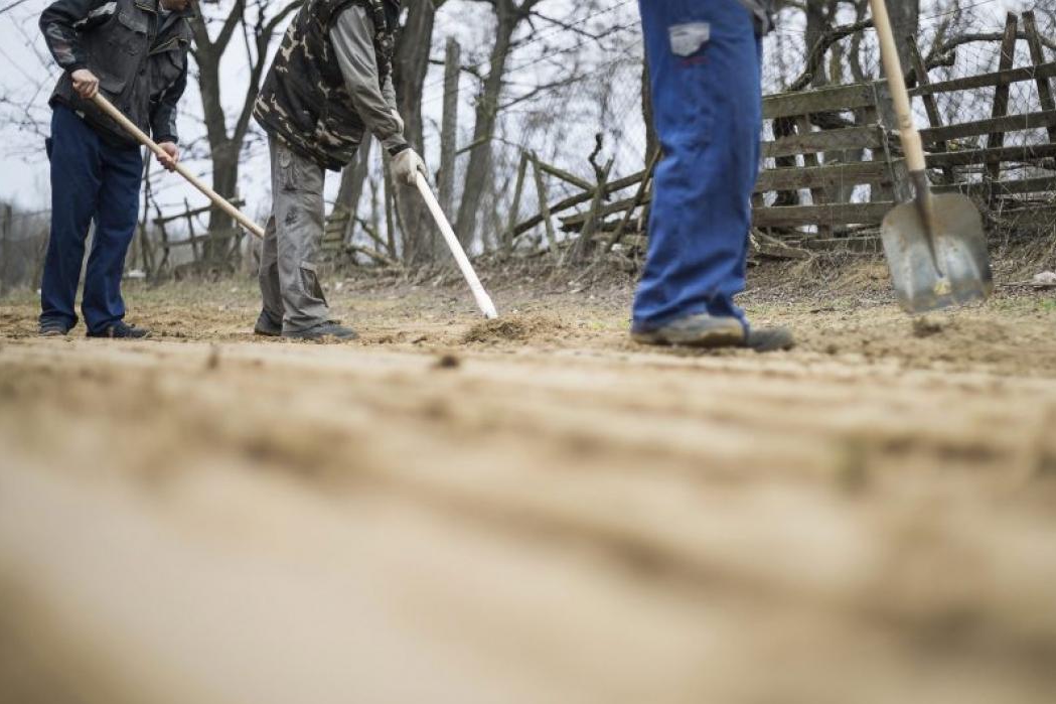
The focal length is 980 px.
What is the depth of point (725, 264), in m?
3.252
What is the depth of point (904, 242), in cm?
372.3
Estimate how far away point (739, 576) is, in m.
1.305
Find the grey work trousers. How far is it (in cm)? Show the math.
Location: (292, 244)
Opposite edges: (290, 330), (293, 152)
Size in the image = sqrt((293 - 290)^2 + (330 - 152)^2) = 178 px
Real size: about 84.8 cm
Distance = focal length * real size / size in the image = 980 * 84.8 / 178 = 466.9 cm
